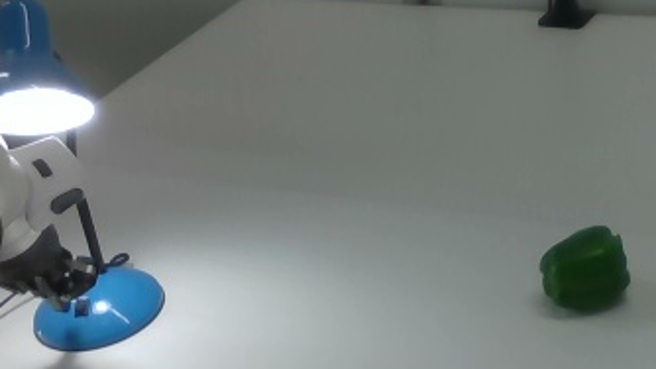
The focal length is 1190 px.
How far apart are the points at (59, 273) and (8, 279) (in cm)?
5.4
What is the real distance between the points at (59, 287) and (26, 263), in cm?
10.7
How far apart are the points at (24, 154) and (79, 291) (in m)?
0.168
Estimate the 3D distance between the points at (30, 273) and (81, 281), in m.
0.061
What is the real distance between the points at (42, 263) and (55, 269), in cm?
3.3
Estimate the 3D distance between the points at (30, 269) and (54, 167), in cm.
10.3
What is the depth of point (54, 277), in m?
1.162
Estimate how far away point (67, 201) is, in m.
1.076
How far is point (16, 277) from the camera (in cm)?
110.8
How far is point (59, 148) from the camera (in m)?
1.086
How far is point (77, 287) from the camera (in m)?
1.175
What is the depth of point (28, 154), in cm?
107.5
